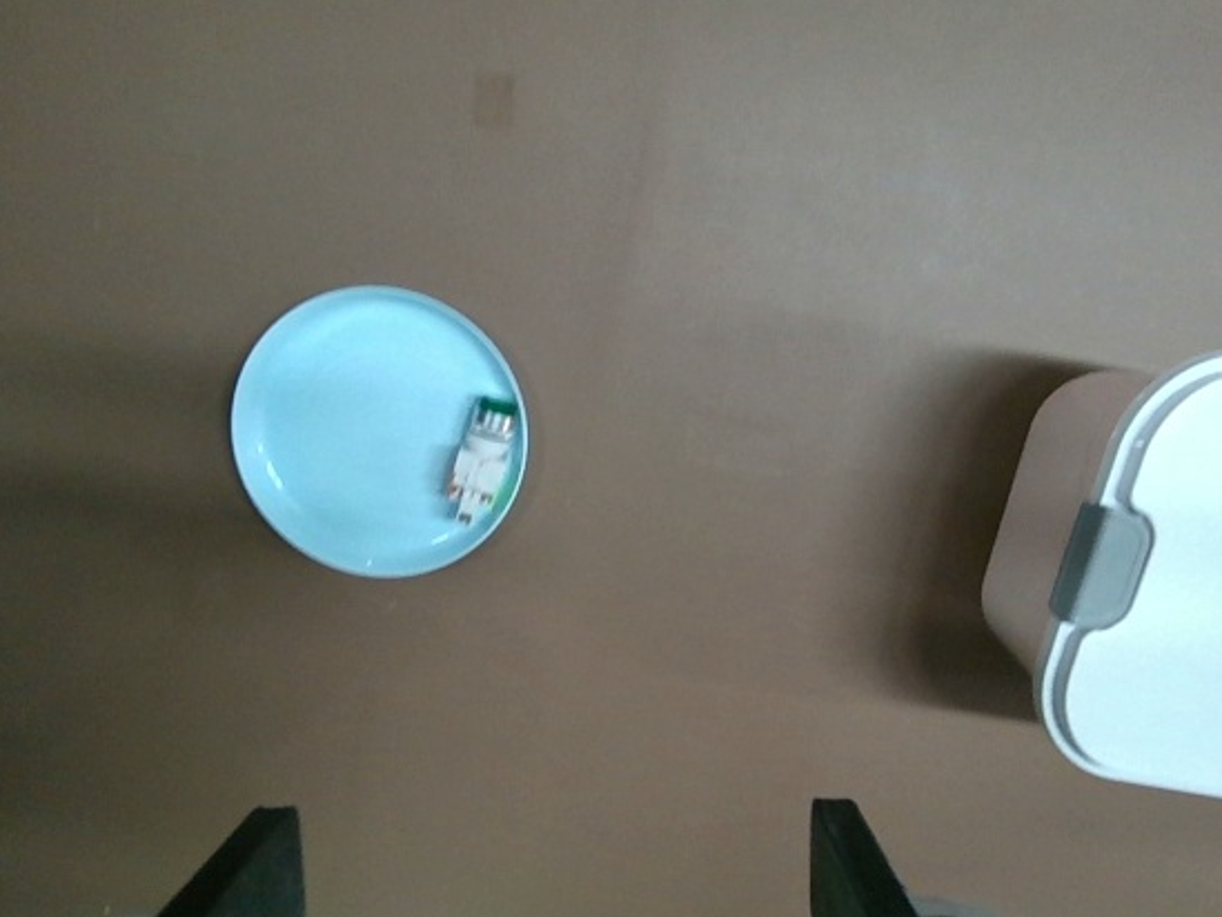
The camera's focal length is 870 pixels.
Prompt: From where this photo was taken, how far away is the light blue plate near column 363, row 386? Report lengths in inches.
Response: 21.6 in

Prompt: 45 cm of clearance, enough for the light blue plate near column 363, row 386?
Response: yes

